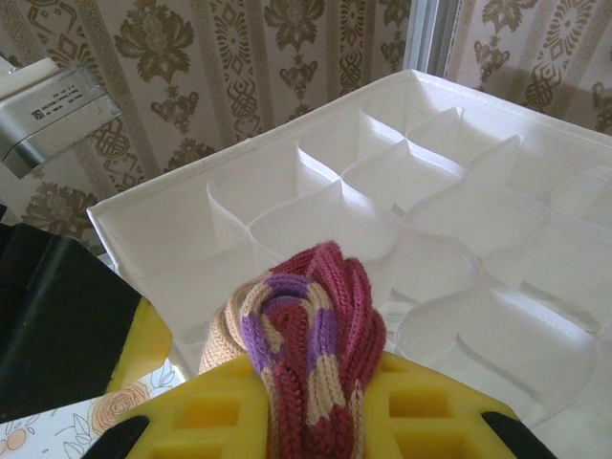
Comparing the spot at (338,53) with the spot at (443,220), the nearer to the camera is the spot at (443,220).
As for the spot at (152,360) and the spot at (591,132), the farther away is the spot at (591,132).
The spot at (561,136) appears at a camera distance of 28.0 cm.
Looking through the camera, the spot at (514,44) is about 39.5 cm away.
The picture puts the spot at (511,197) at a depth of 25.8 cm.
The real-world distance between the spot at (561,136) and the spot at (443,220) is approximately 12.1 cm.
